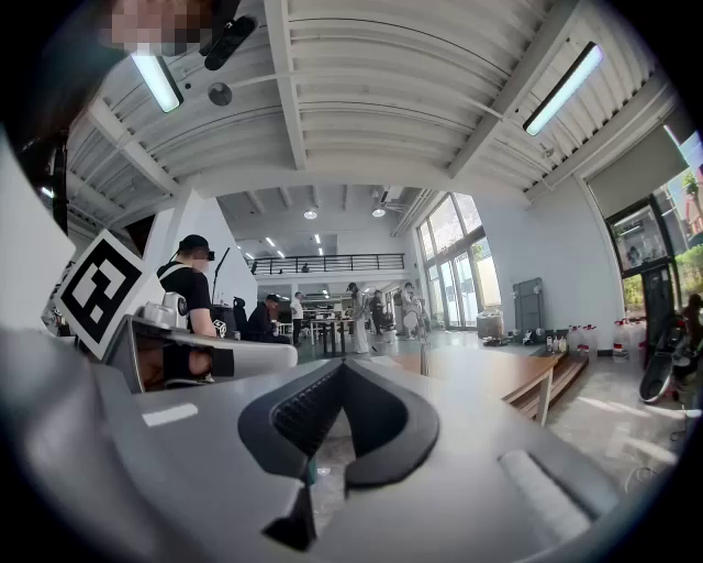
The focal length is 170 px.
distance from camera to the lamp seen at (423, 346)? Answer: 68 cm
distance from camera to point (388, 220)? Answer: 816 cm
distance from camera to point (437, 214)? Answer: 567 cm
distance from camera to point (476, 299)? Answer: 407 cm
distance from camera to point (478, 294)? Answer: 397 cm
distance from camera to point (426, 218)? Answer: 638 cm
